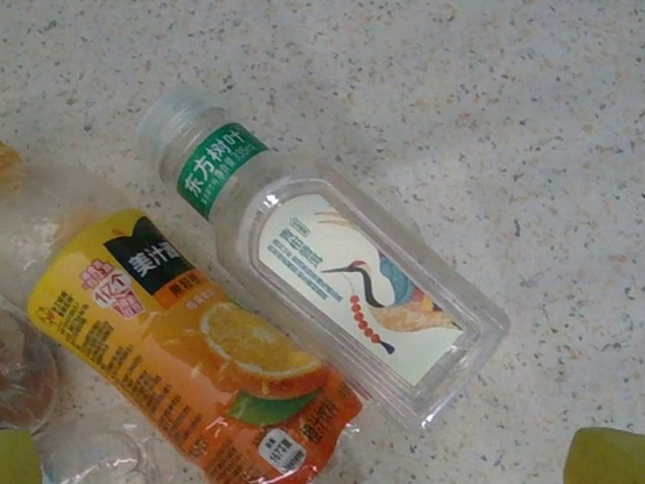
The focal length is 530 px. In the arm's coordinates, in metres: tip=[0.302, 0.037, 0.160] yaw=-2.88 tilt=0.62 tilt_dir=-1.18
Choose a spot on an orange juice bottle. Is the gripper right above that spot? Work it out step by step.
Orange juice bottle: at (249, 405)
Where the gripper would land: (323, 398)
Error right in the picture ≈ -0.024 m
Error up in the picture ≈ -0.002 m
Picture right, in the arm's axes = (cos(yaw), sin(yaw)) = (cos(-2.88), sin(-2.88)) = (-0.966, -0.259)
Picture up, in the arm's axes = (-sin(yaw), cos(yaw)) = (0.259, -0.966)
Move = error right × picture right + error up × picture up = -0.024 × (-0.966, -0.259) + (-0.002) × (0.259, -0.966) = (0.023, 0.008) m
New position = tip + move = (0.302, 0.037) + (0.023, 0.008) = (0.325, 0.045) m
Distance to move = √(0.023² + 0.008²) = 0.024 m
Lined up (within 0.02 m)? 0.024 ≥ 0.02, so no
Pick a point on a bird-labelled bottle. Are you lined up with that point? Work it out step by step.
Bird-labelled bottle: at (334, 267)
Where the gripper would land: (323, 398)
Error right in the picture ≈ 0.005 m
Error up in the picture ≈ 0.045 m
Picture right, in the arm's axes = (cos(yaw), sin(yaw)) = (cos(-2.88), sin(-2.88)) = (-0.966, -0.259)
Picture up, in the arm's axes = (-sin(yaw), cos(yaw)) = (0.259, -0.966)
Move = error right × picture right + error up × picture up = 0.005 × (-0.966, -0.259) + 0.045 × (0.259, -0.966) = (0.007, -0.045) m
New position = tip + move = (0.302, 0.037) + (0.007, -0.045) = (0.309, -0.008) m
Distance to move = √(0.007² + (-0.045)²) = 0.046 m
Lined up (within 0.02 m)? 0.046 ≥ 0.02, so no
